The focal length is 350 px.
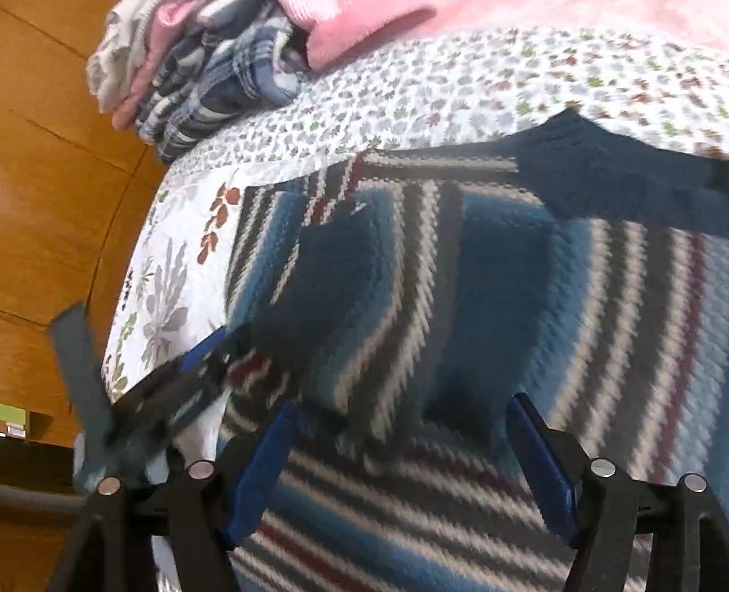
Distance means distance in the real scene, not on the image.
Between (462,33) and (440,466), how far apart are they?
34.8 cm

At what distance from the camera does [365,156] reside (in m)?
0.23

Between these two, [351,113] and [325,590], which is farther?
[351,113]

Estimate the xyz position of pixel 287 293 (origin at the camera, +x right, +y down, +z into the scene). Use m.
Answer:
(-0.052, -0.002, 0.233)

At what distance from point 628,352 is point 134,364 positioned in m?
0.52

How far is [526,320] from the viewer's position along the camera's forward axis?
0.478 feet

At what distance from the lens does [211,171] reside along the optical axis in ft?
1.34

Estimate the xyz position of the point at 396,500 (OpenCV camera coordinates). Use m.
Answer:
(0.014, 0.102, 0.153)

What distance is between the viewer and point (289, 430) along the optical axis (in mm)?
105

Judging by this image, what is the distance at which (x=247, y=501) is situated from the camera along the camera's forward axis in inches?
2.78

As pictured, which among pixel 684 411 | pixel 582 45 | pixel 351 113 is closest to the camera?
pixel 684 411

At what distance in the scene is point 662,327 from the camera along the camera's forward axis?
11.0 centimetres

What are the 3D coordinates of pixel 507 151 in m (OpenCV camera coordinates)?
(0.080, -0.084, 0.177)

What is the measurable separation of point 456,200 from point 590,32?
0.21 m

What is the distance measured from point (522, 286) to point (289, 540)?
20.4 centimetres

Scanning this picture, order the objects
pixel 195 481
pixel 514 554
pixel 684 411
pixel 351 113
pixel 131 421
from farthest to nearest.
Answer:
pixel 351 113, pixel 131 421, pixel 514 554, pixel 684 411, pixel 195 481

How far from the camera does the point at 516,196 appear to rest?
168 millimetres

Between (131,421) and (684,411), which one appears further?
(131,421)

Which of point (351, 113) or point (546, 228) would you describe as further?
point (351, 113)

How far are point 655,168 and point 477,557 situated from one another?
0.22 m

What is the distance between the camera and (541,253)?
151 mm

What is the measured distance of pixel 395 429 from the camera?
0.544 feet

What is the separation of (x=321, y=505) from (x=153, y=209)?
2.041 feet
